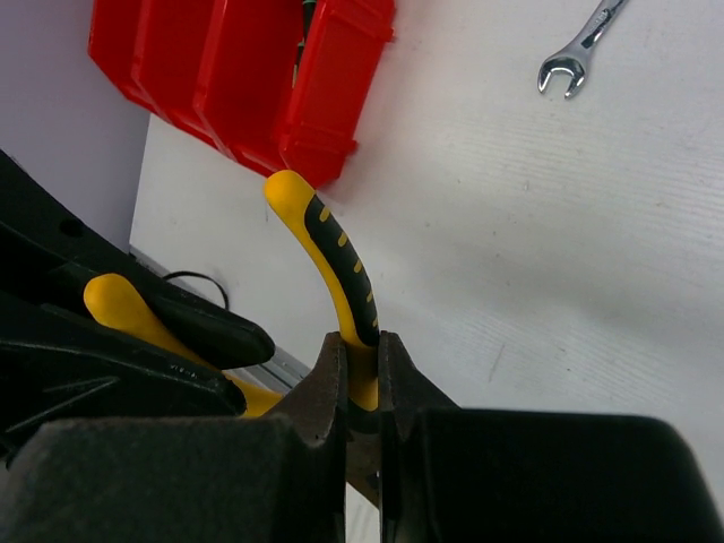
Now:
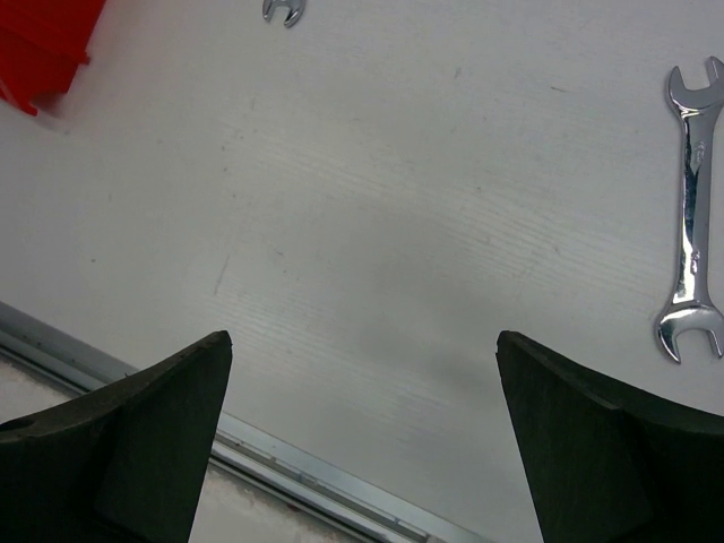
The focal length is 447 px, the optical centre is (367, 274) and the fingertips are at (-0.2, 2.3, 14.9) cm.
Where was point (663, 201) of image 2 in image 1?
out of view
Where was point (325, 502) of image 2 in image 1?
out of view
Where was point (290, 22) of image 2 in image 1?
[572, 92]
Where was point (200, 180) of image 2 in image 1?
[471, 265]
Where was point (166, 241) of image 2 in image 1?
[437, 323]
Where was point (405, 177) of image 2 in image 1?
out of view
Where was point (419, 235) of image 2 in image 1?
out of view
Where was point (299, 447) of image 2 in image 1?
out of view
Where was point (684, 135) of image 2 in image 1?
out of view
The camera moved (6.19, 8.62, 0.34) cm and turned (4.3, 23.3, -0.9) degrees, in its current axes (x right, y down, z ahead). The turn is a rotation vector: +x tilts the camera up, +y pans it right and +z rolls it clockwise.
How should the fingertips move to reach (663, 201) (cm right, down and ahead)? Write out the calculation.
In image 1: out of view, so can't triangulate
Estimated depth ≈ 25.3 cm
Right of the camera ≈ 17.0 cm
Down from the camera ≈ -4.2 cm
From the fingertips = (right, down, depth) − fingertips = (17.0, -4.2, 25.3) − (-0.2, 2.3, 14.9) = (17.2, -6.5, 10.4) cm
If I closed now, would that point be between the fingertips? no
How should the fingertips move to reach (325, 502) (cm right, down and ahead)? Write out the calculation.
In image 1: out of view, so can't triangulate
Estimated depth ≈ 28.8 cm
Right of the camera ≈ -2.8 cm
Down from the camera ≈ 14.9 cm
From the fingertips = (right, down, depth) − fingertips = (-2.8, 14.9, 28.8) − (-0.2, 2.3, 14.9) = (-2.6, 12.6, 13.9) cm
If I closed now, would that point be between the fingertips? no
